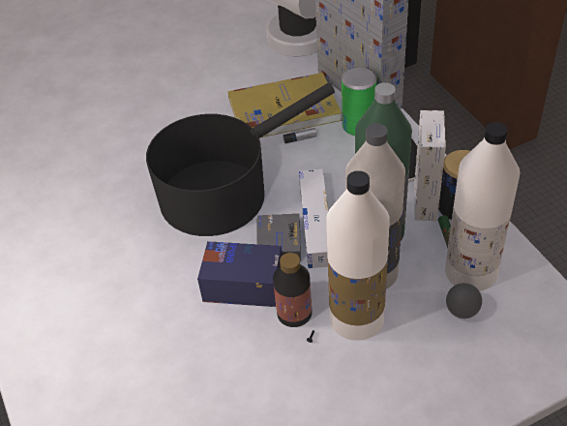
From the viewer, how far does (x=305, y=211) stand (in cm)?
138.7

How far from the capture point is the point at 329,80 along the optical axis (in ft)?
5.539

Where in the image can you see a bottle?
[482, 210]

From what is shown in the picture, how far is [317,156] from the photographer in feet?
5.053

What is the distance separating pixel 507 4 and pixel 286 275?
68.56 inches

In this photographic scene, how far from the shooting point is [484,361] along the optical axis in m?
1.201

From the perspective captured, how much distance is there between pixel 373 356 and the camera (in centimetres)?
122.0

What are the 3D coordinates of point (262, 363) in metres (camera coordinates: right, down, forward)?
(-0.032, 0.232, 1.226)

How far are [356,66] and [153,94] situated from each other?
0.438 metres

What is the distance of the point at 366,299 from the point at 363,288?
0.029 metres

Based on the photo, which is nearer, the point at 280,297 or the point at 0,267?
the point at 280,297

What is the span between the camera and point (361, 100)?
1.503m

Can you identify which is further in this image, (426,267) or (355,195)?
(426,267)

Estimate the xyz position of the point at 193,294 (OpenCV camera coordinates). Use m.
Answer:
(-0.150, 0.136, 1.327)

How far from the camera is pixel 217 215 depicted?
1377mm

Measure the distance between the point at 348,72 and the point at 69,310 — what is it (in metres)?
0.668

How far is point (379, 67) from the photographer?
59.41 inches

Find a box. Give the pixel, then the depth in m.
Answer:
(429, 165), 1.309 m

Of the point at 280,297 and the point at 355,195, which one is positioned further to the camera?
the point at 280,297
